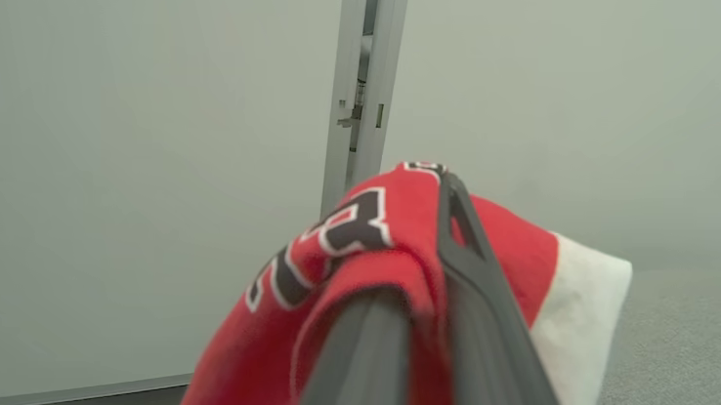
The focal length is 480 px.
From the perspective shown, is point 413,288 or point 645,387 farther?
point 645,387

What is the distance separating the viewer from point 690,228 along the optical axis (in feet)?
3.21

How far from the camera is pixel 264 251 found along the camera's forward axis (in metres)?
0.71

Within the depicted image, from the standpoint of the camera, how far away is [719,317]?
0.51 metres

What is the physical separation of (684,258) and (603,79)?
20.73 inches

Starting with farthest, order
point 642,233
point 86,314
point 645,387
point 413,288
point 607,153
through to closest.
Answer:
point 642,233, point 607,153, point 86,314, point 645,387, point 413,288

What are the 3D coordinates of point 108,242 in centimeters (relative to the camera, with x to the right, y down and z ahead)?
(-31.6, 4.9, 64.5)

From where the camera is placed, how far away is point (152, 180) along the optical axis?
2.053 ft

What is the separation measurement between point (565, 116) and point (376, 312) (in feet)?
2.55

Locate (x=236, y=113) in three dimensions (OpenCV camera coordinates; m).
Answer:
(-0.156, -0.114, 0.619)

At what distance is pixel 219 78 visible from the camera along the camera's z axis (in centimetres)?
59.3

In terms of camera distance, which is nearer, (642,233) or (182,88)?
(182,88)

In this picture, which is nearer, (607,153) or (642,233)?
(607,153)

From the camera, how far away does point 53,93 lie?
55.2 centimetres

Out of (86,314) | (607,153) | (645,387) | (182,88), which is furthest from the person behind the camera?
(607,153)

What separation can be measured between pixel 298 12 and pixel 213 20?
0.10 m

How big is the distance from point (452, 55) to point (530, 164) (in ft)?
0.81

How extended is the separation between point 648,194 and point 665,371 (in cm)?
58.0

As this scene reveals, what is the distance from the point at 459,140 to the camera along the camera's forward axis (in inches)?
28.54

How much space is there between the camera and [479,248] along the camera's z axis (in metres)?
0.09

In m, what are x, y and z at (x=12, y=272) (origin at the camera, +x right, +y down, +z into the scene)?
(-0.422, 0.084, 0.628)

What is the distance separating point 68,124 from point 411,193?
588 mm

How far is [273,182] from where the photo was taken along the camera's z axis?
2.204ft
